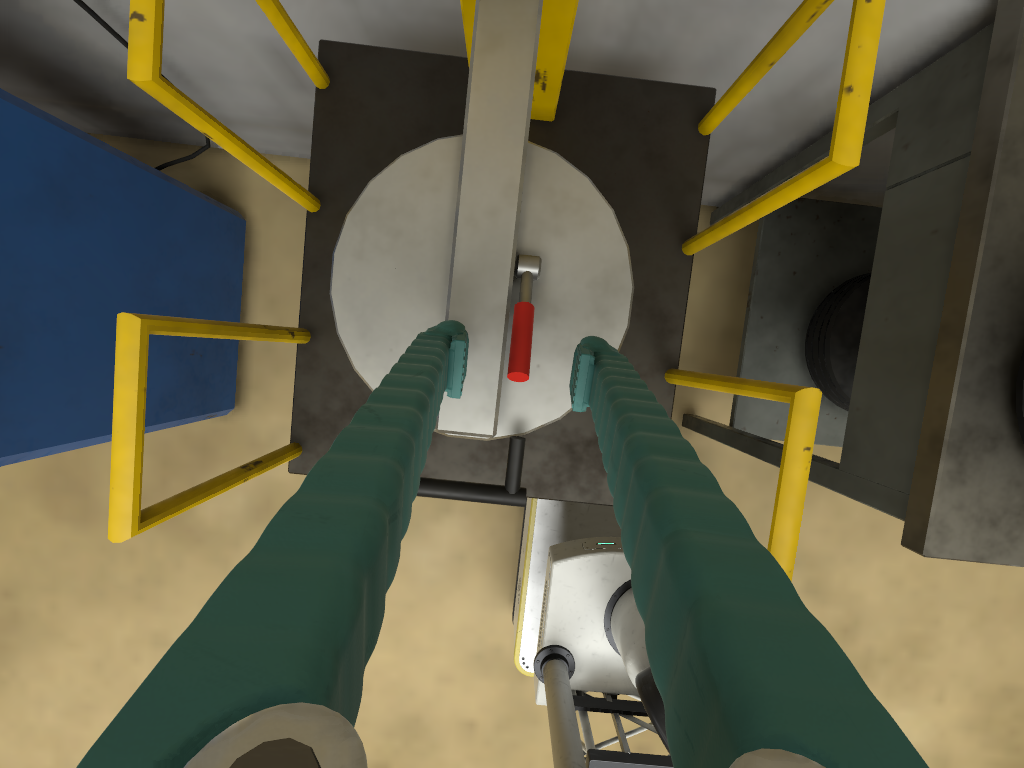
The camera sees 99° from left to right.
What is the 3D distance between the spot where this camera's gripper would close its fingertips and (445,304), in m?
0.107

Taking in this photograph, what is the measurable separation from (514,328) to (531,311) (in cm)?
2.0

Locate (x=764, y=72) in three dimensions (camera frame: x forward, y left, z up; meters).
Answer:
(0.516, -0.299, 0.368)

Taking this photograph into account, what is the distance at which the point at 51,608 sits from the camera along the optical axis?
151.8 centimetres

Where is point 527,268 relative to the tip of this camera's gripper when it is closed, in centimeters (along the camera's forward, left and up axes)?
(4.2, -0.7, 7.8)

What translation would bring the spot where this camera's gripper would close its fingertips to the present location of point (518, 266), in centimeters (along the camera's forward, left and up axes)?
(4.2, 0.0, 7.9)

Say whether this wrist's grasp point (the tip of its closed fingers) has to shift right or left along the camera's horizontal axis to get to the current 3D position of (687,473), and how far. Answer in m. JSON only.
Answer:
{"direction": "right", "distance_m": 0.045}

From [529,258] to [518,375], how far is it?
10.1 cm

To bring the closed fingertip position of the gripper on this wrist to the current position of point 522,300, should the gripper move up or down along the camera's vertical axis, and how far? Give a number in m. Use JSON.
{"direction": "up", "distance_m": 0.050}

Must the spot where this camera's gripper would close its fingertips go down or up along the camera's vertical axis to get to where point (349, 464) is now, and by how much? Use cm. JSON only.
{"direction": "down", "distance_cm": 3.4}

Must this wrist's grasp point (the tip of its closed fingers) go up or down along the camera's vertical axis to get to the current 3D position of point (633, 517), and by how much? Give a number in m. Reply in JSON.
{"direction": "down", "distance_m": 0.053}

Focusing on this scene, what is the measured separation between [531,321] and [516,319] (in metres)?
0.011

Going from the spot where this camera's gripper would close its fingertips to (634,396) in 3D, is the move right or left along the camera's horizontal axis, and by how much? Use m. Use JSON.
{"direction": "right", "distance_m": 0.050}

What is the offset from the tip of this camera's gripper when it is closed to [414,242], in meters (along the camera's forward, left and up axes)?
(0.064, 0.087, 0.105)

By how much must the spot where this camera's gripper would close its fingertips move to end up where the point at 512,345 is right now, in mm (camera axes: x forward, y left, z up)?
(13, 5, 14)

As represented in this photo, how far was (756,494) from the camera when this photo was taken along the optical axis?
1520 millimetres

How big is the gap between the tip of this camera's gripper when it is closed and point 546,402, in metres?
0.085

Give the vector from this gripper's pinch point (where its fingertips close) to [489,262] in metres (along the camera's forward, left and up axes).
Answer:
(0.037, 0.023, 0.081)

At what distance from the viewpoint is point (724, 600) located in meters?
0.078

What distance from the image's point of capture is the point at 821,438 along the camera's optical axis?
125.8 cm
